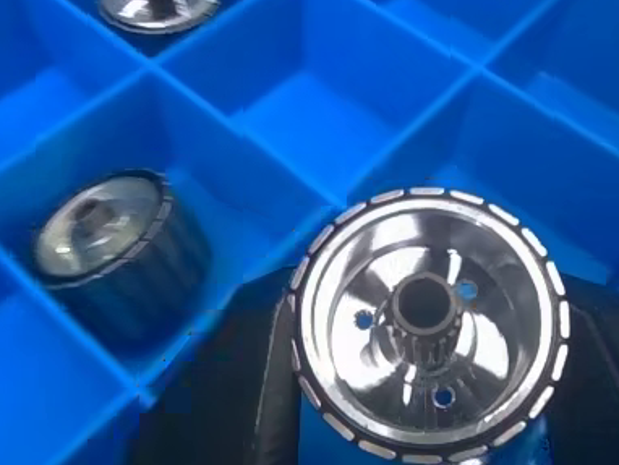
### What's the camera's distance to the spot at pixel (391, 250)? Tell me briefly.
The spot at pixel (391, 250) sits 0.094 m from the camera.

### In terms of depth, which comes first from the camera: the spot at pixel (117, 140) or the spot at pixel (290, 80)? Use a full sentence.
Comparing the spot at pixel (117, 140) with the spot at pixel (290, 80), the nearer to the camera is the spot at pixel (117, 140).

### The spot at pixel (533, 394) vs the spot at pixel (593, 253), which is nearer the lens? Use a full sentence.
Looking at the spot at pixel (533, 394) and the spot at pixel (593, 253), what sits nearer the lens is the spot at pixel (533, 394).

